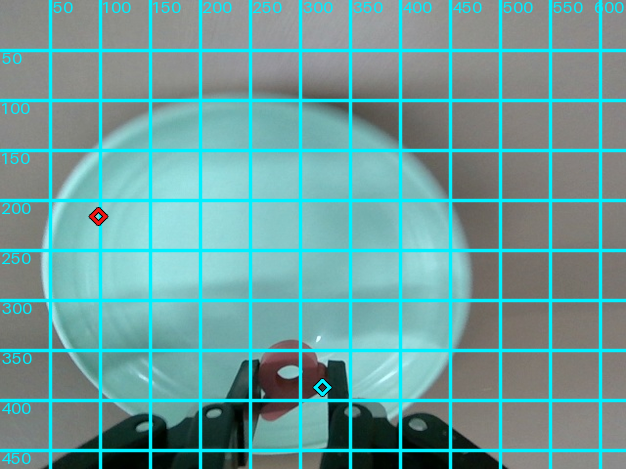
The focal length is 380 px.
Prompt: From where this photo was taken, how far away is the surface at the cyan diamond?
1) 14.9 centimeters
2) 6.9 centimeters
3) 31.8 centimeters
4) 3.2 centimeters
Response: 1

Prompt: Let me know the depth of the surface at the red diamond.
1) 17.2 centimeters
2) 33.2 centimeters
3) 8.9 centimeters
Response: 1

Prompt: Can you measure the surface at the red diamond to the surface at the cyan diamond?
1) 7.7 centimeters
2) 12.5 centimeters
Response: 2

